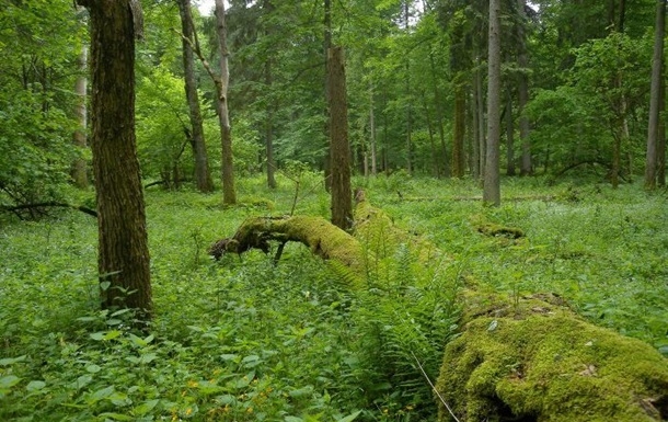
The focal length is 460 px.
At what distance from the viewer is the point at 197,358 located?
3723 millimetres

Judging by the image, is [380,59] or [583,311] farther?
[380,59]

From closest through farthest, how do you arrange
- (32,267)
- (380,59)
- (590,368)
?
(590,368), (32,267), (380,59)

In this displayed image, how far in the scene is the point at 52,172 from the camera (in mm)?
12430

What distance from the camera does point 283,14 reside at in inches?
769

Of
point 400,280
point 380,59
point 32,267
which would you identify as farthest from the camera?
point 380,59

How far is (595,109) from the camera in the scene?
1959 centimetres

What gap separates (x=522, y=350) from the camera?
2670 millimetres

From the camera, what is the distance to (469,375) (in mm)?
2807

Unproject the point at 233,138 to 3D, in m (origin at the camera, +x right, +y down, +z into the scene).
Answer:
(-5.72, -4.13, 26.33)

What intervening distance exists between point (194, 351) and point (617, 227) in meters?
9.31

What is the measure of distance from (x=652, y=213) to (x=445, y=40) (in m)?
14.4

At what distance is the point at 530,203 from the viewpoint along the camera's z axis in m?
14.7

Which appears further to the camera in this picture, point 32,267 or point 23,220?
point 23,220

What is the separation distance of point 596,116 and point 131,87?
20507mm

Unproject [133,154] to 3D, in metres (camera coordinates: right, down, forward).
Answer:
(-1.93, -0.55, 4.44)

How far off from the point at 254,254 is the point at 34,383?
18.9ft

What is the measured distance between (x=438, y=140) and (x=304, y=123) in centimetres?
1720

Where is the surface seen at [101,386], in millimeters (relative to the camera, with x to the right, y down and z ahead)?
(-1525, 1148, 3020)

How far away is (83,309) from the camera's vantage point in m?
4.42

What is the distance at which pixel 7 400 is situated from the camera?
249 cm

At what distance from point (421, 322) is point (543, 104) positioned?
22406 mm

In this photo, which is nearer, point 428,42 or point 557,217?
point 557,217
